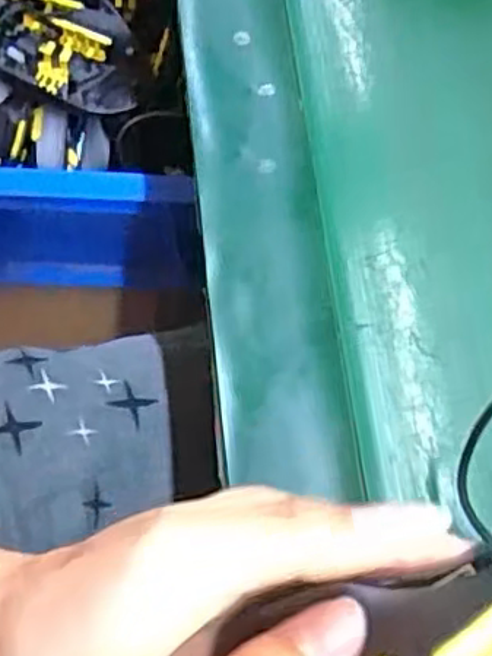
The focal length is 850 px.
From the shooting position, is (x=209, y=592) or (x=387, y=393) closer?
(x=209, y=592)

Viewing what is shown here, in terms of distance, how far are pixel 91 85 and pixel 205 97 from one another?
254 mm

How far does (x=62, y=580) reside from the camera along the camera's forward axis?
212 mm

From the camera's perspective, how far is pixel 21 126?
1.874 ft

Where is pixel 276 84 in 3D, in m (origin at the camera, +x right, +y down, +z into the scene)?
(0.014, -0.111, 0.378)

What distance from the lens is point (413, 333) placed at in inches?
13.70

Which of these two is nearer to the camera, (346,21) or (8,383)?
(346,21)

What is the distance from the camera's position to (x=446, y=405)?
1.114 ft

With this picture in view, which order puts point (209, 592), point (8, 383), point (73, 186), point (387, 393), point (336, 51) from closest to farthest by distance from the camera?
point (209, 592), point (387, 393), point (336, 51), point (8, 383), point (73, 186)

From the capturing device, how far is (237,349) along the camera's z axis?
345mm

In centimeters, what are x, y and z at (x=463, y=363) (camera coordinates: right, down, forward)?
(9.0, 1.4, 35.5)

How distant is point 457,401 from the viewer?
342mm

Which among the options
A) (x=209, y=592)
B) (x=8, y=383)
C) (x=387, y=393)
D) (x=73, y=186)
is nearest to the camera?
(x=209, y=592)

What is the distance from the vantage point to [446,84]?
38.8 cm

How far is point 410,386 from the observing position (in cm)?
33.9

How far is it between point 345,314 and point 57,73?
0.342m

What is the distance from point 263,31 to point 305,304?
0.446ft

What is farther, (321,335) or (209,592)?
(321,335)

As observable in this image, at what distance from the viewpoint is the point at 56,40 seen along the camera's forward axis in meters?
0.588

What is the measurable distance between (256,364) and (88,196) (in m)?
0.252

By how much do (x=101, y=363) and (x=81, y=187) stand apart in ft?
0.429

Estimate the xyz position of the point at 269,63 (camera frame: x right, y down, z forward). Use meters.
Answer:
(0.011, -0.122, 0.380)

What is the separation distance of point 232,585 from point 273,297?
0.534ft
